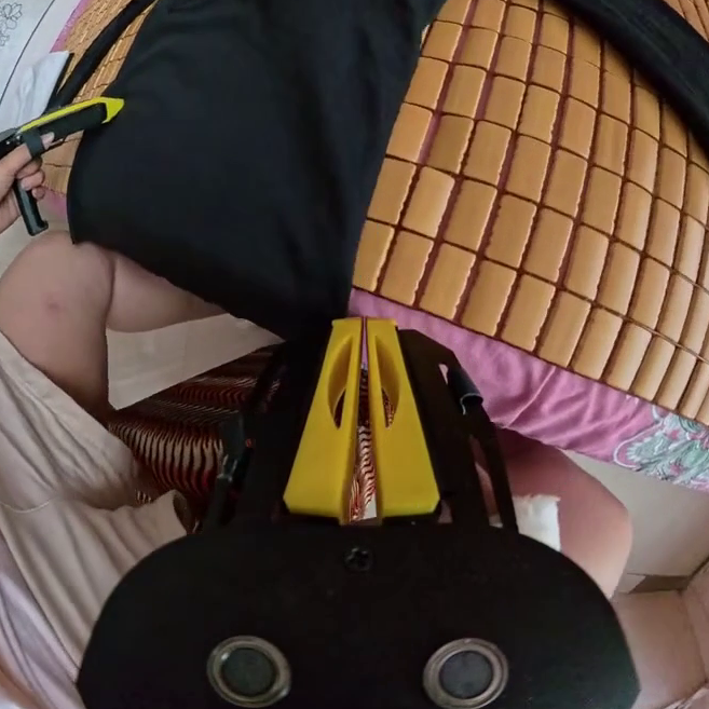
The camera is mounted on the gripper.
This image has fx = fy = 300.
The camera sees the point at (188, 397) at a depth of 445 mm.
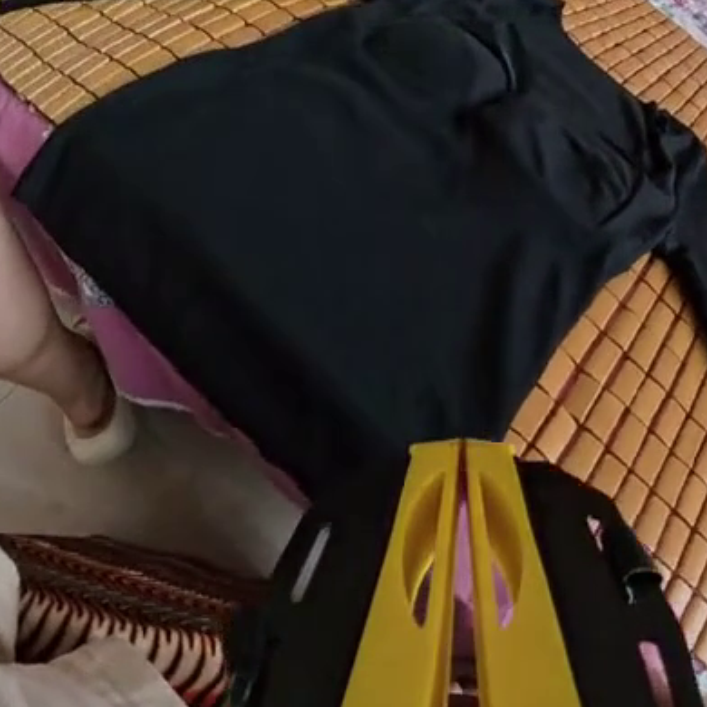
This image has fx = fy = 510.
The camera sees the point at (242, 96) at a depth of 434 mm.
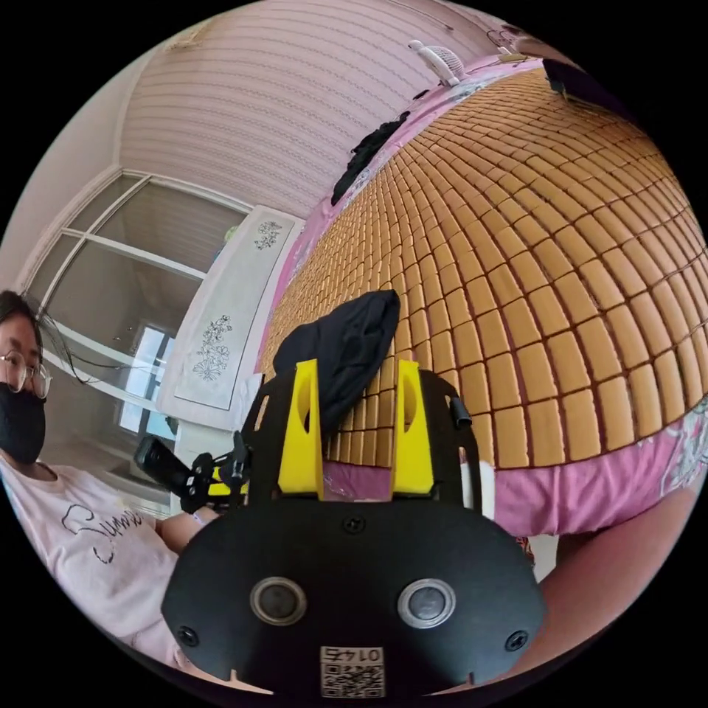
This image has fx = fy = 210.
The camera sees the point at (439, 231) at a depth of 247 mm.
